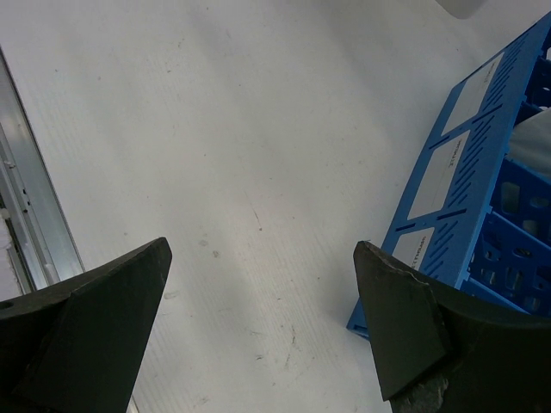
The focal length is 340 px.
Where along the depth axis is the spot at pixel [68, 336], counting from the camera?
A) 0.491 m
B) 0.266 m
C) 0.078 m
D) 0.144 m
C
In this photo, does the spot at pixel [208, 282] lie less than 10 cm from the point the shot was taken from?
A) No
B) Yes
A
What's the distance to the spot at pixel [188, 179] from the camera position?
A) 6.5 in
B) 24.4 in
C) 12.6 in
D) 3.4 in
C
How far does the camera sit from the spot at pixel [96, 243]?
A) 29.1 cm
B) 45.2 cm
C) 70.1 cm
A
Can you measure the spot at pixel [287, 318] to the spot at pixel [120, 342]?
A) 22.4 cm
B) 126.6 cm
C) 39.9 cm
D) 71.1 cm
A
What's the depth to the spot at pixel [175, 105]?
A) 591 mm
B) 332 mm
B
